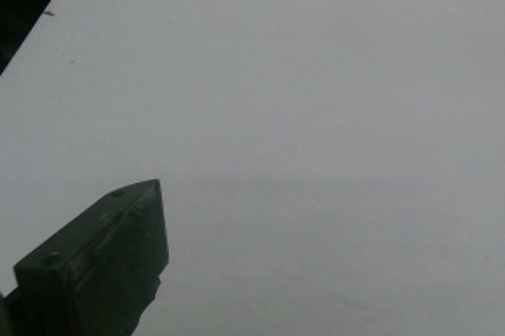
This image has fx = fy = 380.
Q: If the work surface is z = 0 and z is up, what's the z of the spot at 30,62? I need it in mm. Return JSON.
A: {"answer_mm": 0}
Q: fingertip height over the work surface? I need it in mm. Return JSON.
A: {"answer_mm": 36}
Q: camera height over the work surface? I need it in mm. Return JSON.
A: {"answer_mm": 124}
